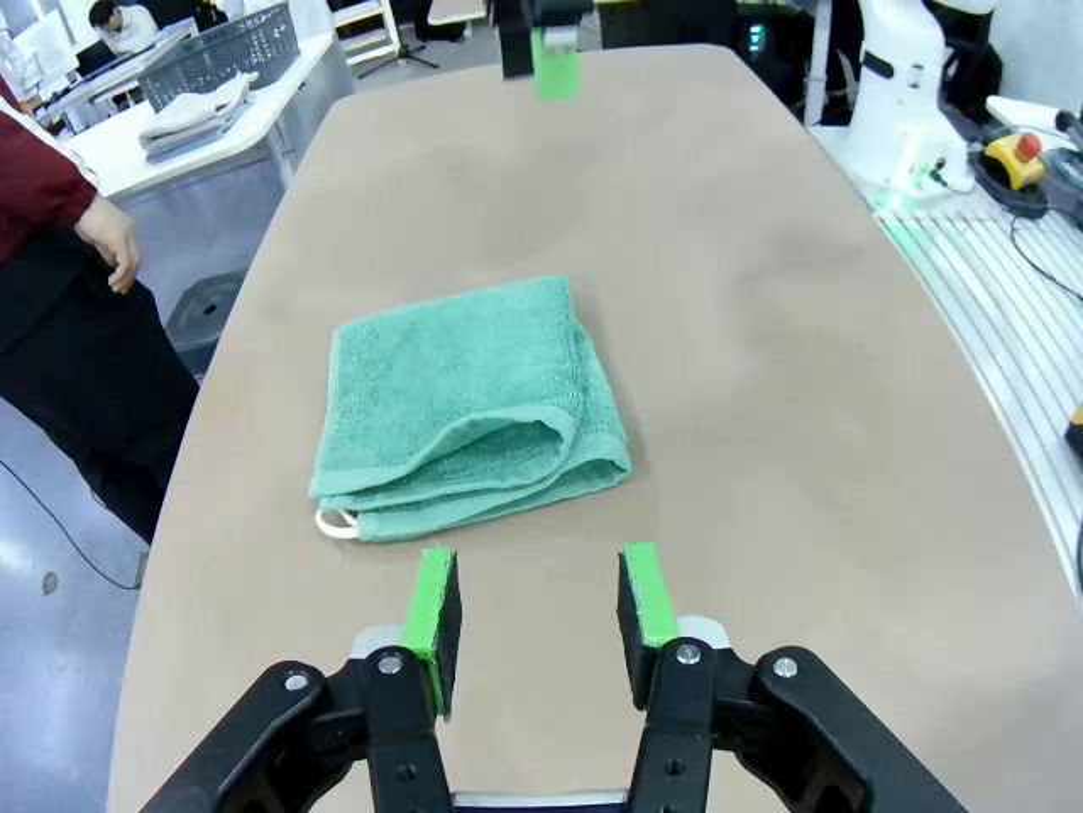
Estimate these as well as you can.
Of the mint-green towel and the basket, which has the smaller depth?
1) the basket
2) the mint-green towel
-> 2) the mint-green towel
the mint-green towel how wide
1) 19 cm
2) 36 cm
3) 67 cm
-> 1) 19 cm
